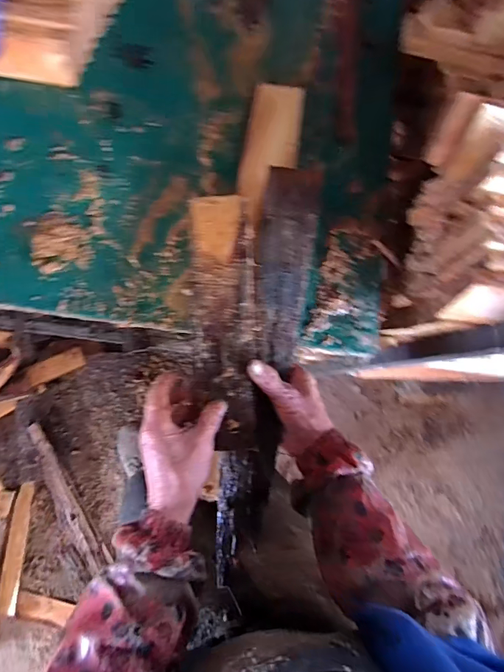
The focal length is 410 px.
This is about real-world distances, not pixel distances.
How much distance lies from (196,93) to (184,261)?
0.24 m

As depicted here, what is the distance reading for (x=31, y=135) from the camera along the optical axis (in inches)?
19.83

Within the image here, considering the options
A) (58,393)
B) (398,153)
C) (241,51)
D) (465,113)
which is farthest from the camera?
(58,393)

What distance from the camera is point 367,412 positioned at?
4.879 ft

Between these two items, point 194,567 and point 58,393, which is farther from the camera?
point 58,393

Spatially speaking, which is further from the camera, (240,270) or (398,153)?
(398,153)

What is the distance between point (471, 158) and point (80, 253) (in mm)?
455

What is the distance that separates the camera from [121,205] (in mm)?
514

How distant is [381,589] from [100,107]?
634 mm

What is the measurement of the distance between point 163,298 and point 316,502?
301 millimetres

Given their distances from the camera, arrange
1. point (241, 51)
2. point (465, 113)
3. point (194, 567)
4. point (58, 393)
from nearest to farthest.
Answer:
1. point (194, 567)
2. point (465, 113)
3. point (241, 51)
4. point (58, 393)

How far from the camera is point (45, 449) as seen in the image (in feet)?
4.04

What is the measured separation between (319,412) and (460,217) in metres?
0.26

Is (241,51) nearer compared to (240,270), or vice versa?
(240,270)

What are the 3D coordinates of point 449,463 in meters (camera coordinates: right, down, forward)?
(0.692, 0.451, 1.517)

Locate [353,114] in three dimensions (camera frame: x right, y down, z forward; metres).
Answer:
(0.140, -0.309, 0.577)

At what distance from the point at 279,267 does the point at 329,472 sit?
241 mm

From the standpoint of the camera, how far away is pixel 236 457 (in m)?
0.49

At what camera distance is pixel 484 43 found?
55.0 cm

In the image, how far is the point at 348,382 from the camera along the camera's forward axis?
1.49 m

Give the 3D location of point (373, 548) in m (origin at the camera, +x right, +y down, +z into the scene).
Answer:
(0.117, 0.208, 0.417)

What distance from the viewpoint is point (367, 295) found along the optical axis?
572 mm

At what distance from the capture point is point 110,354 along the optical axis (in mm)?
1323
